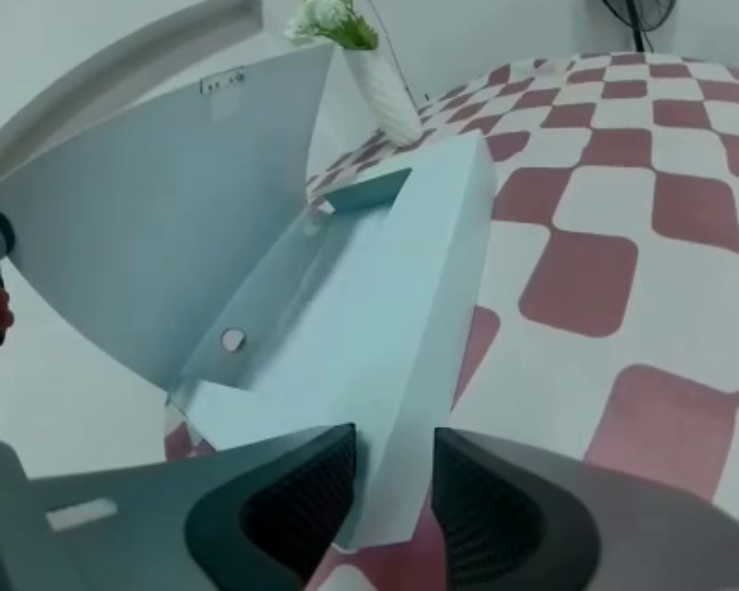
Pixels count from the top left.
[request] the surface at (550, 223) or the surface at (439, 339) nearer to camera
[reply] the surface at (439, 339)
[request] Quick one: depth of the surface at (619, 84)?
[reply] 251 millimetres
[request] From the camera, how far is the surface at (429, 56)?
[reply] 1232 millimetres
[request] i need the depth for the surface at (351, 138)
[reply] 1316 millimetres
[request] Checking: how far is the surface at (504, 547) from my camera right now?
[reply] 59 millimetres
[request] Judge whether the surface at (427, 446) lies more than 300 millimetres away from the camera.
[reply] nope
[request] I'd like to know the distance between the surface at (439, 339) and the surface at (351, 138).
[reply] 1430 millimetres
[request] How far would I have to move to get from the surface at (429, 56) to the surface at (550, 223) in a straight line?
[reply] 1629 millimetres
